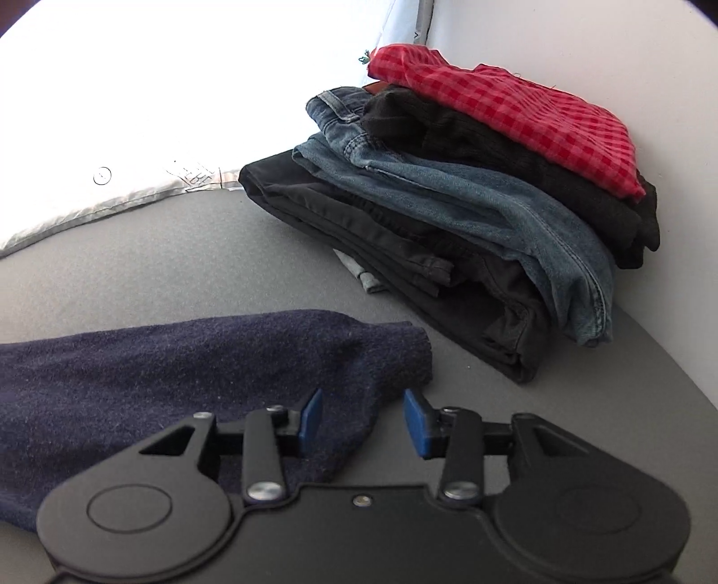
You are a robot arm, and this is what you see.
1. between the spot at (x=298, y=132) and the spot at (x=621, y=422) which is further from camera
The spot at (x=298, y=132)
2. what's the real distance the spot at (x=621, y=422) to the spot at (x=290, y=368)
0.272 m
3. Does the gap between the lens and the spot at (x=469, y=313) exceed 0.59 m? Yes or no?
No
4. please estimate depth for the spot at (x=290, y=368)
0.200 m
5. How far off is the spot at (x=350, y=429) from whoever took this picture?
0.182 m
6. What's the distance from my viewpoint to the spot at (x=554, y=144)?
0.198 m
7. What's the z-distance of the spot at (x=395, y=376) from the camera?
0.208 m
